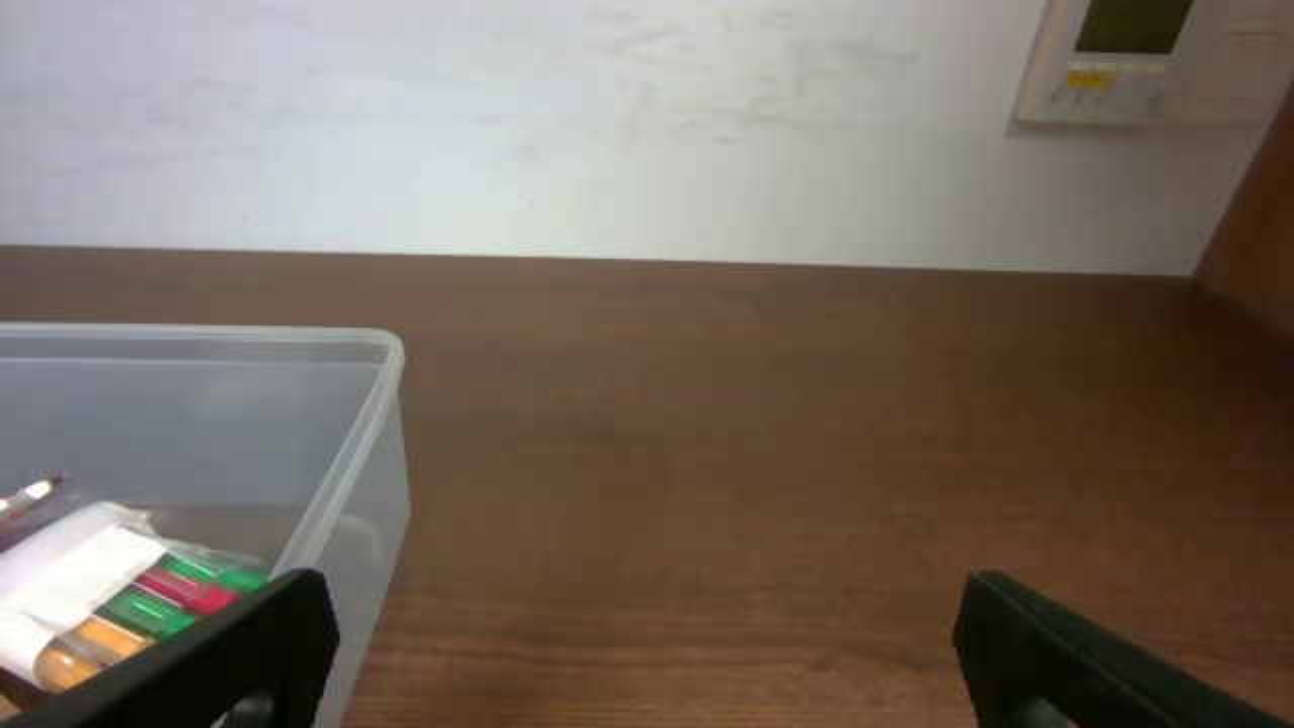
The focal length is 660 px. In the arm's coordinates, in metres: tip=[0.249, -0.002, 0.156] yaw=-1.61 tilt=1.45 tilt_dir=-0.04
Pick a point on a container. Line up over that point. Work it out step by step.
Container: pixel (223, 425)
Spot straight below the gripper: below the picture
Error right in the picture ≈ -0.195 m
Error up in the picture ≈ 0.182 m
Picture right, in the arm's axes = (cos(yaw), sin(yaw)) = (cos(-1.61), sin(-1.61)) = (-0.039, -0.999)
Picture up, in the arm's axes = (-sin(yaw), cos(yaw)) = (0.999, -0.039)
Move = error right · picture right + error up · picture up = -0.195 · (-0.039, -0.999) + 0.182 · (0.999, -0.039) = (0.189, 0.188) m
Goal = tip + move = (0.249, -0.002) + (0.189, 0.188) = (0.438, 0.186) m
Length of the move = √(0.189² + 0.188²) = 0.267 m
Lined up before the move (within 0.02 m)? 0.267 ≥ 0.02, so no
